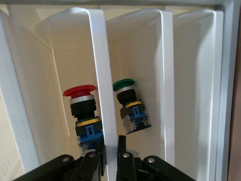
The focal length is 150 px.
From the green-capped button at pixel (129, 103) to the red-capped button at pixel (80, 103) it is 0.070 m.
From the lens, the point at (41, 129) is about 0.149 m away.
Measured from the camera, the red-capped button at pixel (80, 103) is 0.175 m away.
As the crow flies, the point at (41, 100) to the point at (201, 49) is 0.198 m.
The scene depth at the green-capped button at pixel (129, 103) is 0.212 m.
